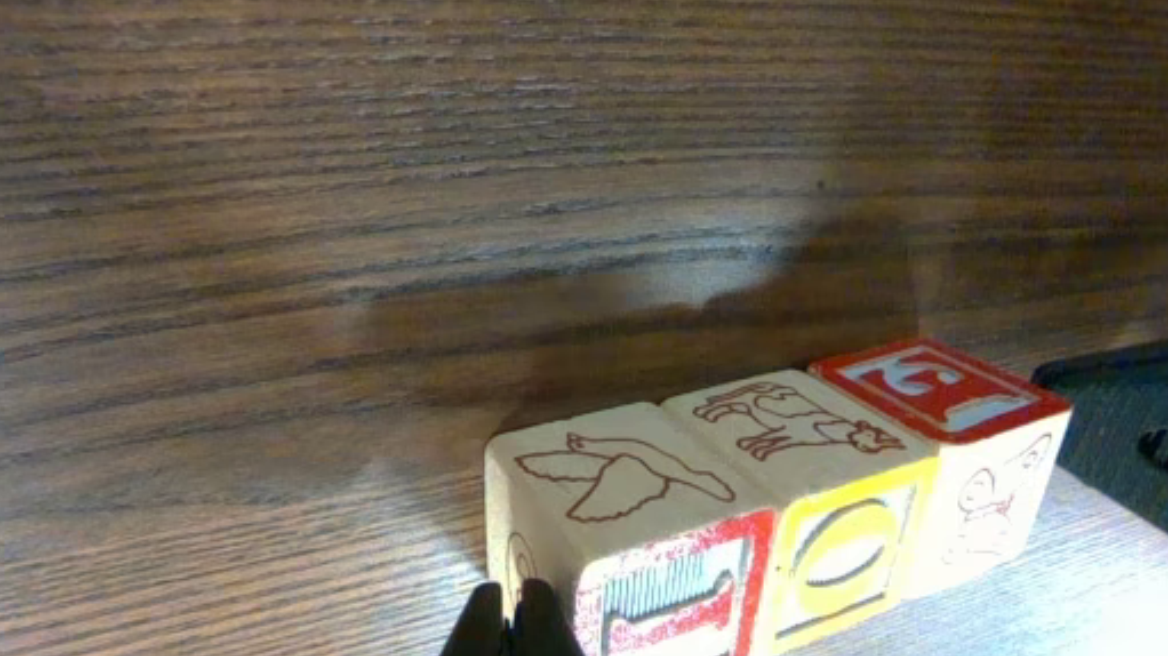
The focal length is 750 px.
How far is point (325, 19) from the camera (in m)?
0.081
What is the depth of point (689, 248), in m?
0.113
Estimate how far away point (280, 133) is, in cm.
8.4
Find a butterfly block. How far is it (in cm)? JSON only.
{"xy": [990, 421], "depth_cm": 11.7}
